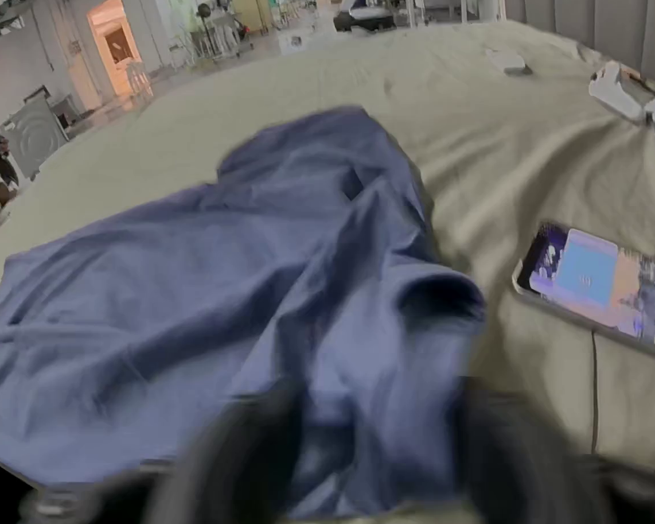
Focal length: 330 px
Prompt: Does the spot at pixel (607,358) or the spot at pixel (125,97) sit farther from the camera?
Response: The spot at pixel (125,97).

Prompt: Does the spot at pixel (400,131) or the spot at pixel (386,8) sit farther from the camera?
Response: The spot at pixel (386,8).

Prompt: Does the spot at pixel (264,266) or the spot at pixel (409,134) sit farther from the camera?
Response: The spot at pixel (409,134).

Prompt: How far away from the viewer does the spot at pixel (104,217) sit? [inches]
Response: 14.7 in.

Prompt: how far between the spot at pixel (386,8) and the spot at pixel (264,266)
[inches]
Response: 161.7 in.

